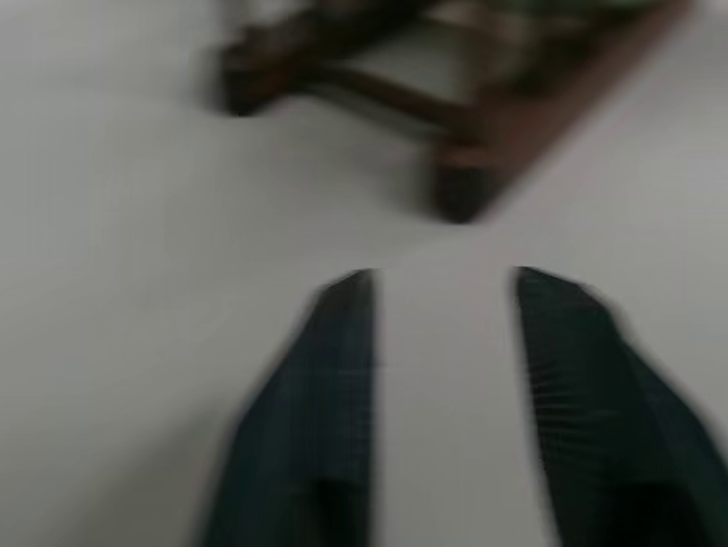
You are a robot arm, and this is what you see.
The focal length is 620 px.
Q1. For the surface at (441, 172) and the surface at (657, 390), whose distance to the camera is larger?
A1. The surface at (441, 172).

Q2. For the surface at (593, 59) and the surface at (674, 30), whose distance to the camera is larger?
A2. The surface at (674, 30).

Q3. For the surface at (360, 127) and the surface at (614, 409), whose distance to the camera is larger?
A3. The surface at (360, 127).

Q4. the depth at the surface at (273, 413)? No need to be exact.
A4. 0.07 meters.

